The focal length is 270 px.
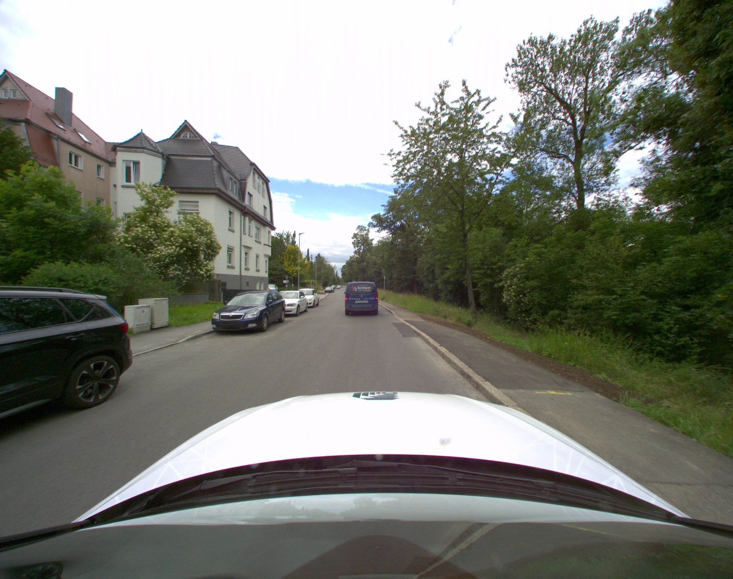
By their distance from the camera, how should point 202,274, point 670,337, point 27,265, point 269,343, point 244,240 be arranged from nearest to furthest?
point 269,343
point 670,337
point 27,265
point 202,274
point 244,240

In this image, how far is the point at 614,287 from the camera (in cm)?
1241

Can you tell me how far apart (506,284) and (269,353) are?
15.8 metres

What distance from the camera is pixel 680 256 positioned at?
7107mm

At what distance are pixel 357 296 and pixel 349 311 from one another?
1.30 m

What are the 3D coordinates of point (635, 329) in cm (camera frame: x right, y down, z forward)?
(1035, 161, 1077)

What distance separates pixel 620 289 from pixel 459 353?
33.2 feet

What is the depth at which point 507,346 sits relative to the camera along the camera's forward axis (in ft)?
22.0

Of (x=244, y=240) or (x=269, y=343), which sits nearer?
(x=269, y=343)

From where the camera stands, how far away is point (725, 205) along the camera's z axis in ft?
17.0

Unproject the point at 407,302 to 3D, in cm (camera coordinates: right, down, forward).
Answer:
(294, 119, 2247)

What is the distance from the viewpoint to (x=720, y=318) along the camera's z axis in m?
4.73

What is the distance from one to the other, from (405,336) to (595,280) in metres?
9.50

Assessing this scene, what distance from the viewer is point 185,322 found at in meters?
10.9

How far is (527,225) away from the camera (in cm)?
2426

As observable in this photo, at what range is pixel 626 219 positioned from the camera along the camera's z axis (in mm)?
12769

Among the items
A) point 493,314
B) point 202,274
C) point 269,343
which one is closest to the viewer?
point 269,343

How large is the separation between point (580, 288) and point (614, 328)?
416cm

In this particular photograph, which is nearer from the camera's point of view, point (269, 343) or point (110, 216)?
point (269, 343)

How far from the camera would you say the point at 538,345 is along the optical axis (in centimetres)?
692

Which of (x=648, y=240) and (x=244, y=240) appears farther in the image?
(x=244, y=240)

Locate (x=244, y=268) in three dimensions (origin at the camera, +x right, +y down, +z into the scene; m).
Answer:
(-13.11, -1.97, 28.33)

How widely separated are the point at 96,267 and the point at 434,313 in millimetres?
16098
